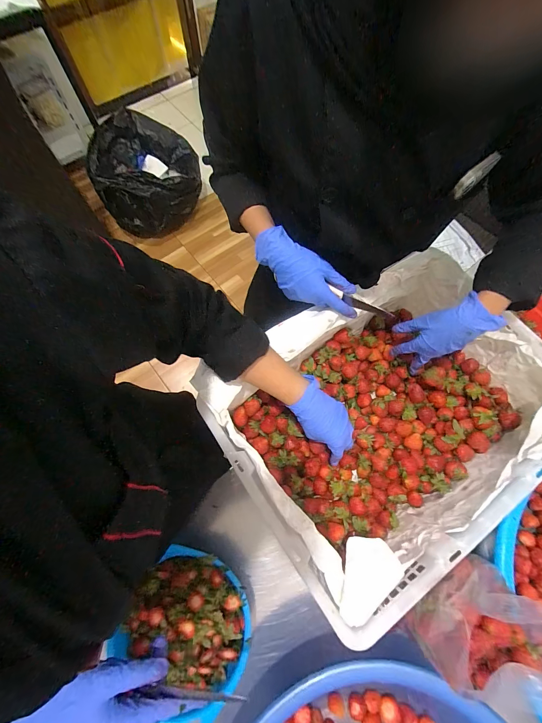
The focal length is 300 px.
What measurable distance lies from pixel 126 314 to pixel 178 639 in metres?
0.416

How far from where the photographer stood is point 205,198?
5.213 feet

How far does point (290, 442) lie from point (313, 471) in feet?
0.200

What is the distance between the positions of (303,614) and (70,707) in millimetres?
316

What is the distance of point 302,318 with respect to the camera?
46.4 centimetres

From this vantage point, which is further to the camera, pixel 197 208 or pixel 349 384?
pixel 197 208

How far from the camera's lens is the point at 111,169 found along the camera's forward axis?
1.276 metres

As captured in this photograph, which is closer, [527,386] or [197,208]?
[527,386]

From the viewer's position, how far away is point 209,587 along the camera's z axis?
0.411 metres

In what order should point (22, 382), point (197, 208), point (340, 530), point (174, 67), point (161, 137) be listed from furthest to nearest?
point (174, 67) → point (197, 208) → point (161, 137) → point (340, 530) → point (22, 382)

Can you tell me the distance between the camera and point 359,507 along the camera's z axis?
472 millimetres

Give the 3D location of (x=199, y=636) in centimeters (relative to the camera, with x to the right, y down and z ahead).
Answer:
(-9.1, 35.1, 38.2)

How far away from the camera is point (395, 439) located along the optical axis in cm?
50.9

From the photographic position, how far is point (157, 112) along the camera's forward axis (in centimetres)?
171.9

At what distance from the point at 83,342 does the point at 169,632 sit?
38.5 centimetres

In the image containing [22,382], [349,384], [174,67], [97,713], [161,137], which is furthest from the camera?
[174,67]

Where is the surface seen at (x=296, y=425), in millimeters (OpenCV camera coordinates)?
(43, 110, 514)

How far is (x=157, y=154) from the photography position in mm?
1374

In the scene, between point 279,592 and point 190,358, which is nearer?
point 190,358

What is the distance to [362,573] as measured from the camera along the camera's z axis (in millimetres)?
371

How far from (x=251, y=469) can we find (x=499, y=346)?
1.436 feet

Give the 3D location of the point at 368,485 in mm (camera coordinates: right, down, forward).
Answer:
(165, 210, 505)

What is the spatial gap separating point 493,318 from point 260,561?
0.499 meters
